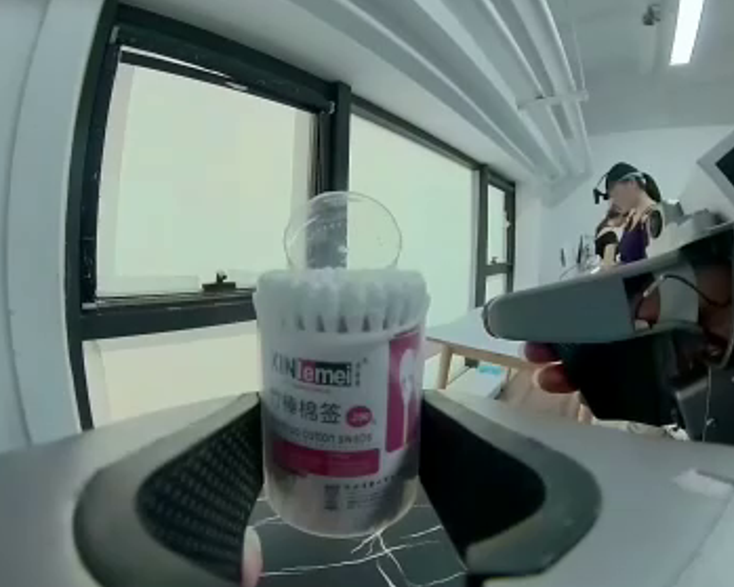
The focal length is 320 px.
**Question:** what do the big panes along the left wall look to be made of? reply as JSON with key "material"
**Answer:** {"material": "glass"}

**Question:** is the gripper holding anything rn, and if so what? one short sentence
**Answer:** Yes, it's holding a clear tub of cotton swabs between its jaws.

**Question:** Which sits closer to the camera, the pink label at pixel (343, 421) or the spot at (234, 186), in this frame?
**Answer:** the pink label at pixel (343, 421)

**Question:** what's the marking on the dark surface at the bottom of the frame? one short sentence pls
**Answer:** It has thin white branching lines, like marble veins.

